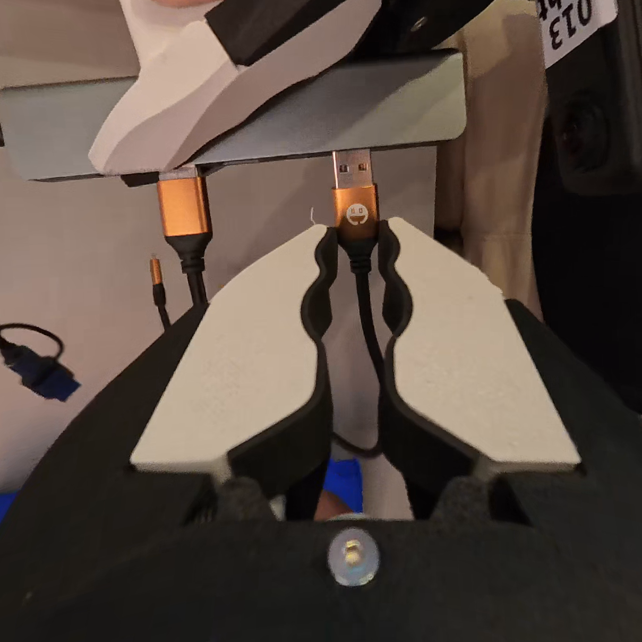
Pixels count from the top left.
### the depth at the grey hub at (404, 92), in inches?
4.7 inches

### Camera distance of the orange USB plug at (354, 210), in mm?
135 millimeters

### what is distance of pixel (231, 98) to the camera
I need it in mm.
104 millimeters

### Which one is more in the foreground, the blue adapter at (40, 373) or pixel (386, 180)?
the blue adapter at (40, 373)

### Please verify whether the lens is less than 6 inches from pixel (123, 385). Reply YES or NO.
YES

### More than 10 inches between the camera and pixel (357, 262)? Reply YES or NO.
NO

